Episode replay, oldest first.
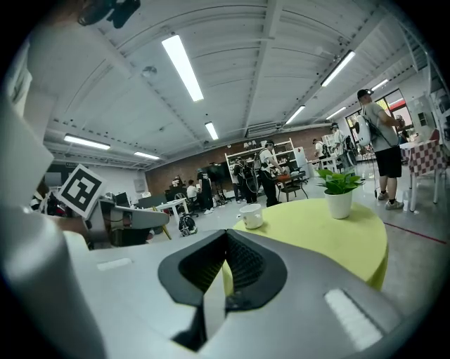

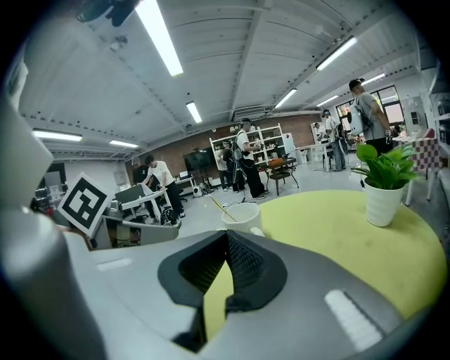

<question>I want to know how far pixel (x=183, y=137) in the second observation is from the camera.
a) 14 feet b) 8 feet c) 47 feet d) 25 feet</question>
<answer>a</answer>
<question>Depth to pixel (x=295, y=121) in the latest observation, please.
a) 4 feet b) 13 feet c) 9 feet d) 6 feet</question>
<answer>b</answer>
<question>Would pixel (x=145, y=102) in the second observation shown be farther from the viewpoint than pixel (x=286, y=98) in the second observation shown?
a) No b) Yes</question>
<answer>a</answer>
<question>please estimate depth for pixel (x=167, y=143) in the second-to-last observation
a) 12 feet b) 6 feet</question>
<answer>a</answer>
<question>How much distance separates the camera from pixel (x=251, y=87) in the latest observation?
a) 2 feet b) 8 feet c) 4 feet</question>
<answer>b</answer>
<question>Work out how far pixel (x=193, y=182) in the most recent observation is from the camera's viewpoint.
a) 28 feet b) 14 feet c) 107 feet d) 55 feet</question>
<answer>b</answer>
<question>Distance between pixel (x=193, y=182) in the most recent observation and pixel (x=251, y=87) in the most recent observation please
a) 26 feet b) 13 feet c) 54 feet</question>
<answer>b</answer>
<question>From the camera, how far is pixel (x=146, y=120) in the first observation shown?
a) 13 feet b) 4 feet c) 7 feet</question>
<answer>c</answer>
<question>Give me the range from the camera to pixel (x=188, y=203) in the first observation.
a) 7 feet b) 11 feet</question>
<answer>b</answer>
